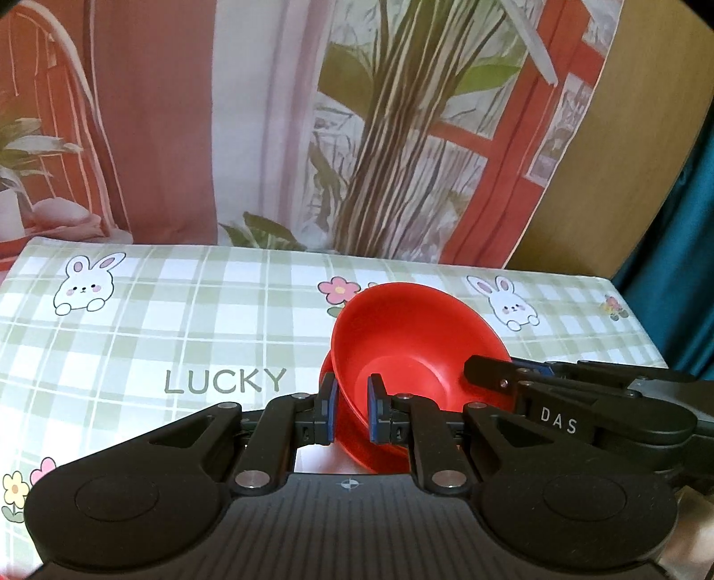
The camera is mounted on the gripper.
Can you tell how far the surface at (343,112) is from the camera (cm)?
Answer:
From where the picture was taken, the surface at (343,112) is about 27.4 cm away.
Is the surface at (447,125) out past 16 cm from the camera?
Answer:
yep
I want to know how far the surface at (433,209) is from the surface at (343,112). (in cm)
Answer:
Measured in 3D, the distance from the surface at (433,209) to the surface at (343,112) is 16.1 cm.
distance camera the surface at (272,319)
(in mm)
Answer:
Relative to the camera, the surface at (272,319) sits at a depth of 285 mm.
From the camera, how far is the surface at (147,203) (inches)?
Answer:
The estimated depth of the surface at (147,203) from the camera is 12.3 in.
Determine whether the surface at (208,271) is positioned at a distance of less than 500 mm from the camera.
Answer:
yep
